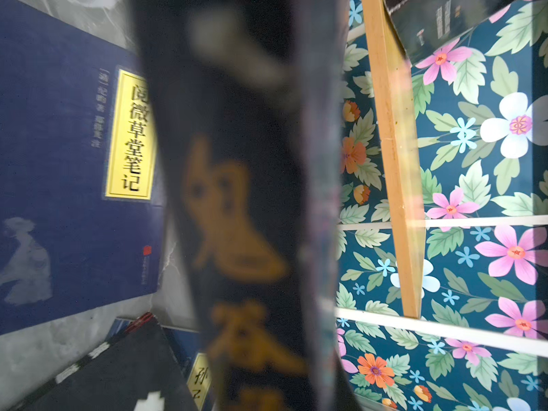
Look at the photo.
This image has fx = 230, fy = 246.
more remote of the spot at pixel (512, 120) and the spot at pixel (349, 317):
the spot at pixel (512, 120)
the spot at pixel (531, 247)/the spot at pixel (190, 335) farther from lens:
the spot at pixel (531, 247)
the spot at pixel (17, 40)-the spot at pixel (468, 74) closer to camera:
the spot at pixel (17, 40)
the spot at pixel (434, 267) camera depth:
429 millimetres
